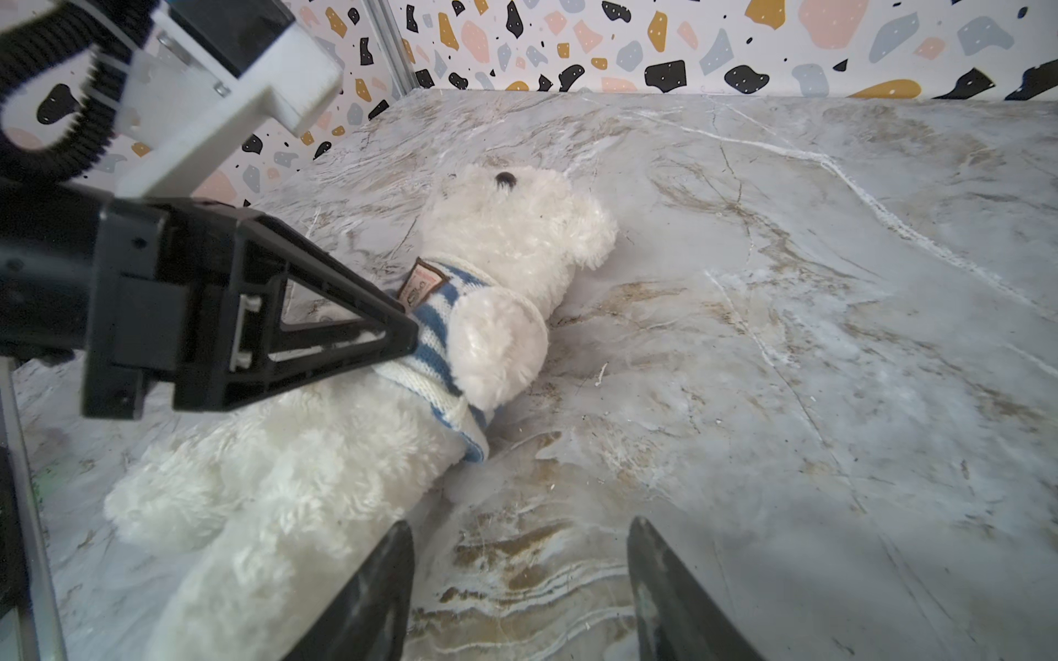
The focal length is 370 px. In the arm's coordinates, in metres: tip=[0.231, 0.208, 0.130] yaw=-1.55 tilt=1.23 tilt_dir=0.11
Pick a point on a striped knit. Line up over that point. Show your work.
Striped knit: pixel (420, 370)
Spot straight below the gripper: (577, 611)
Gap right in the image ≈ -0.056 m
Gap up in the image ≈ 0.081 m
Image right, in the arm's axes = (cos(yaw), sin(yaw)) = (cos(-1.55), sin(-1.55)) = (0.021, -1.000)
Image up, in the arm's axes = (-sin(yaw), cos(yaw)) = (1.000, 0.021)
Move = gap right × image right + gap up × image up = -0.056 × (0.021, -1.000) + 0.081 × (1.000, 0.021) = (0.080, 0.058) m
New position = tip + move = (0.231, 0.208) + (0.080, 0.058) = (0.311, 0.266) m
Distance to move = √(0.080² + 0.058²) = 0.099 m
Lined up already (within 0.02 m)? 0.099 ≥ 0.02, so no
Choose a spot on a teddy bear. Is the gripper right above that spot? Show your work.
Teddy bear: pixel (394, 409)
Spot straight below the gripper: (577, 611)
Gap right in the image ≈ -0.069 m
Gap up in the image ≈ 0.066 m
Image right, in the arm's axes = (cos(yaw), sin(yaw)) = (cos(-1.55), sin(-1.55)) = (0.021, -1.000)
Image up, in the arm's axes = (-sin(yaw), cos(yaw)) = (1.000, 0.021)
Move = gap right × image right + gap up × image up = -0.069 × (0.021, -1.000) + 0.066 × (1.000, 0.021) = (0.065, 0.070) m
New position = tip + move = (0.231, 0.208) + (0.065, 0.070) = (0.296, 0.278) m
Distance to move = √(0.065² + 0.070²) = 0.096 m
Lined up (within 0.02 m)? 0.096 ≥ 0.02, so no
